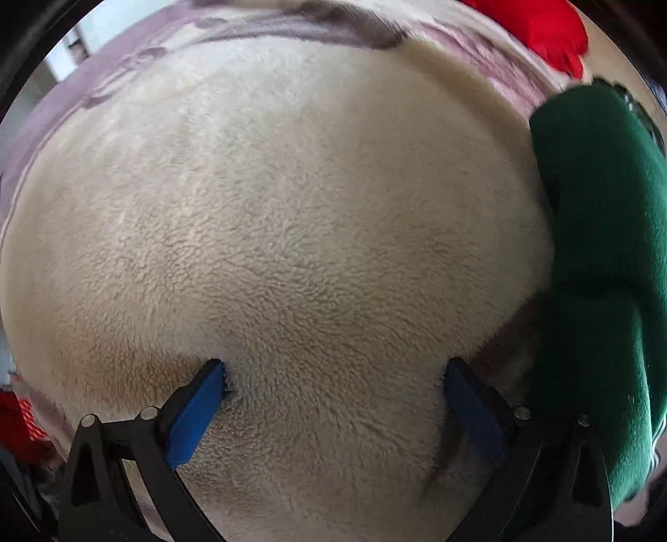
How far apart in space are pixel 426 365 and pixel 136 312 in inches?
5.24

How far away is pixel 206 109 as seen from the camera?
0.114m

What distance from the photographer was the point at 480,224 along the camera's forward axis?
0.117 metres

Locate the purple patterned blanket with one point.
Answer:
(84,96)

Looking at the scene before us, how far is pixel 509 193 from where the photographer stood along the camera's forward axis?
0.409 feet

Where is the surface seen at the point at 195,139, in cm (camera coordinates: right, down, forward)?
(-7.6, -7.8, 10.9)

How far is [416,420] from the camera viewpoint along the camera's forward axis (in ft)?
0.320

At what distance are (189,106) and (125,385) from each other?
0.166 metres

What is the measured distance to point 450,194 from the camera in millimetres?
117

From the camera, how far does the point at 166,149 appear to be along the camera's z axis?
0.109 m

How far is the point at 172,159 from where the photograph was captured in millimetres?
107

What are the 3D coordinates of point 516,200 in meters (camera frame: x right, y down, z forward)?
(0.112, -0.051, 0.125)

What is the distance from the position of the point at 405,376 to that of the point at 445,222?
7.3cm

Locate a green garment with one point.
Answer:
(600,258)

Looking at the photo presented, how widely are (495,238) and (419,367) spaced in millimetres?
79

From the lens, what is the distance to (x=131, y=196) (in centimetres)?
10.3
